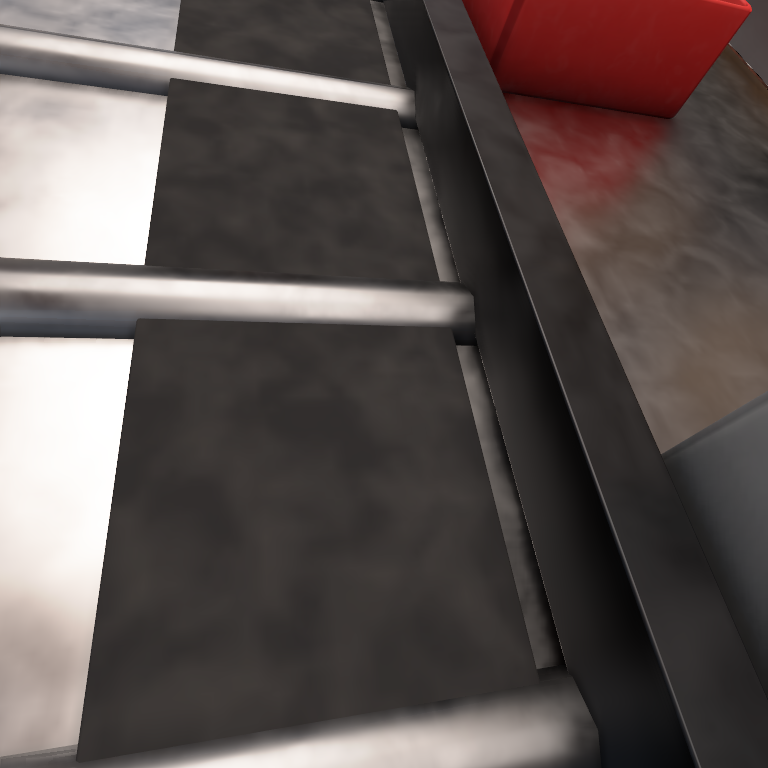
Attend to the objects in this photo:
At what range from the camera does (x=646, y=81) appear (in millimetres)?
660

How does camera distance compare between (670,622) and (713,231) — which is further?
(713,231)

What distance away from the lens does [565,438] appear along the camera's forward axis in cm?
29.2

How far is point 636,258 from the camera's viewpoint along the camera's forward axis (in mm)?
530

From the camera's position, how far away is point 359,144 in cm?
50.1

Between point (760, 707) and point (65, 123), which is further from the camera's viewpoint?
point (65, 123)

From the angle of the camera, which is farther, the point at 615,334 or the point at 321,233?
the point at 615,334

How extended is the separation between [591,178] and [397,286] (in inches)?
13.34

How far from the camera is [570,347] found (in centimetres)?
31.4

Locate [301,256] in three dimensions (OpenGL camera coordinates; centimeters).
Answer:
(-6.6, 10.2, -40.6)

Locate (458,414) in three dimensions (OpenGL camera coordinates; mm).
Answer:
(53, -22, -361)

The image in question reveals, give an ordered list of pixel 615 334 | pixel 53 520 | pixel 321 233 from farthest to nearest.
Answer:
pixel 615 334 → pixel 321 233 → pixel 53 520

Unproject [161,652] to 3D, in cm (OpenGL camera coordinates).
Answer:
(-10.9, -13.2, -24.9)

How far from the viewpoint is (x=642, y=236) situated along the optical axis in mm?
553

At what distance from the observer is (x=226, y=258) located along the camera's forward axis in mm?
388

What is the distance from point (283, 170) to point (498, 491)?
0.333m

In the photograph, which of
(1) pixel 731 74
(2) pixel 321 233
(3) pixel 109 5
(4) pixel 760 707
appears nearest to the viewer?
(4) pixel 760 707

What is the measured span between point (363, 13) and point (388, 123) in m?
0.234

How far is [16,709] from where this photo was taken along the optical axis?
238 millimetres

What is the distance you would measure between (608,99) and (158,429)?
0.700m

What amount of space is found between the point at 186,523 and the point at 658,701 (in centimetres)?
24.7

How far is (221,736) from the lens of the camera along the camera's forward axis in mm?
237

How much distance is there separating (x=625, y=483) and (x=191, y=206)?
371 mm
